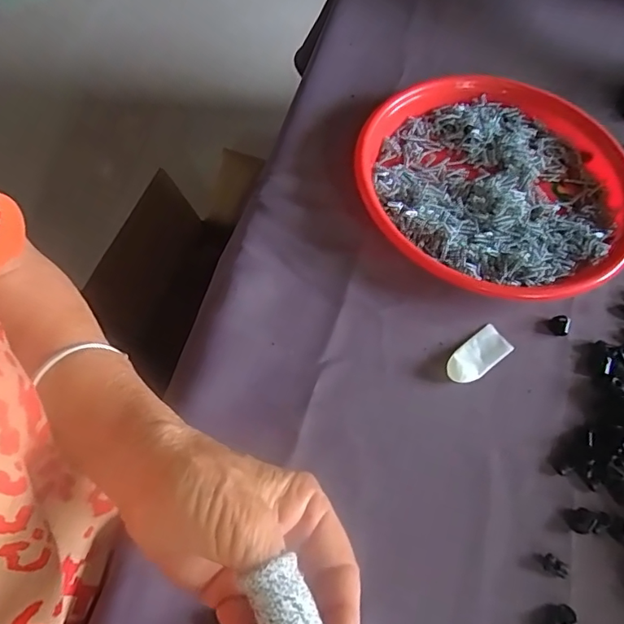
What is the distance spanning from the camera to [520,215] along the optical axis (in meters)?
0.417

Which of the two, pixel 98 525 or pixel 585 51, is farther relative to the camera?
pixel 585 51

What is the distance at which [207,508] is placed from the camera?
0.686 ft

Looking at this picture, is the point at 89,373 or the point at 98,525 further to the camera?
the point at 98,525

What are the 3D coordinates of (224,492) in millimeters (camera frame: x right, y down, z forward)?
(-36, 75, 211)

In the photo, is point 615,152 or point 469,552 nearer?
point 469,552

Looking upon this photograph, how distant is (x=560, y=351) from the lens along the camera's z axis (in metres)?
0.377

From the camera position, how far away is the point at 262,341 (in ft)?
1.205

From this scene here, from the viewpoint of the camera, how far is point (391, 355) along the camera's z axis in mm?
370

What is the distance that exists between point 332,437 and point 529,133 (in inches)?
13.17

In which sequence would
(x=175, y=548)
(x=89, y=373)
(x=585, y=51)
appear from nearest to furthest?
(x=175, y=548), (x=89, y=373), (x=585, y=51)

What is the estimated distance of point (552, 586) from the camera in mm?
299

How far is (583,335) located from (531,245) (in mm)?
80

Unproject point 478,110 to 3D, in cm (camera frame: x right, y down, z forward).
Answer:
(15.7, -18.9, 47.2)

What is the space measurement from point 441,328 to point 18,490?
11.16 inches

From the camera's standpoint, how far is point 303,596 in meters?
0.195

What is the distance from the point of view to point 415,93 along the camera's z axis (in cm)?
46.1

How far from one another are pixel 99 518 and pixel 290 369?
15.1 cm

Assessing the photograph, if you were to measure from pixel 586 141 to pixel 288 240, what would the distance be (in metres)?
0.290

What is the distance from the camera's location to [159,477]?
0.713 feet

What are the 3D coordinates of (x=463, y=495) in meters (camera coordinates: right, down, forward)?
(0.098, 0.119, 0.324)

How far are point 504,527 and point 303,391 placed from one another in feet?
0.512

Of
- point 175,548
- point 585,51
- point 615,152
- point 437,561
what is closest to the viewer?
point 175,548
